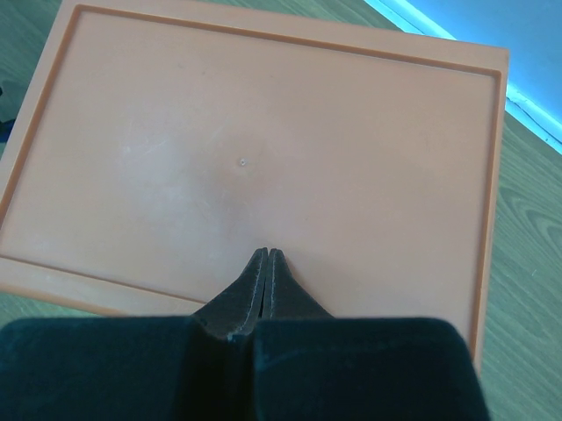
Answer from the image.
* **viewer distance to point (x=530, y=172):** 0.30 m
* **farther from lens, point (x=147, y=129) or point (x=521, y=353):** Point (x=521, y=353)
* **direct distance point (x=375, y=258)–point (x=52, y=196):** 0.15 m
* **point (x=52, y=196) camera distance:** 0.16 m
* **lens-to-point (x=174, y=54) distance:** 0.17 m
* **point (x=375, y=258) depth value:** 0.15 m
* **camera depth of point (x=306, y=132):** 0.16 m
